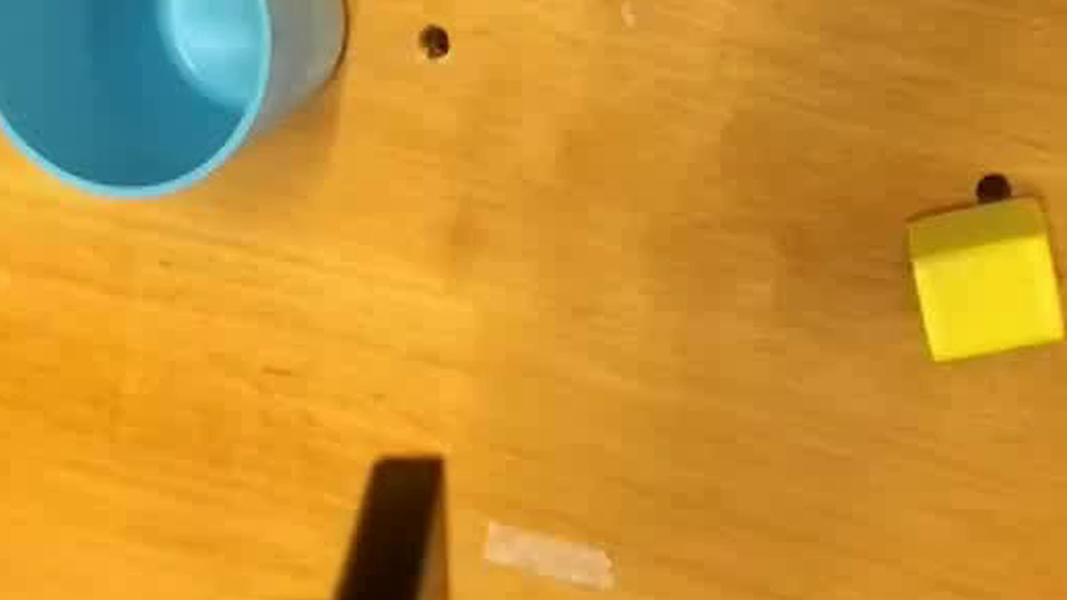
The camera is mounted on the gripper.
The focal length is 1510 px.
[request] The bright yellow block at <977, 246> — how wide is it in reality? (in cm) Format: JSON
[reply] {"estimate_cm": 3.1}
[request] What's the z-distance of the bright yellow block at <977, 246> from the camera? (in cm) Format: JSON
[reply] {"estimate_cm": 34.5}
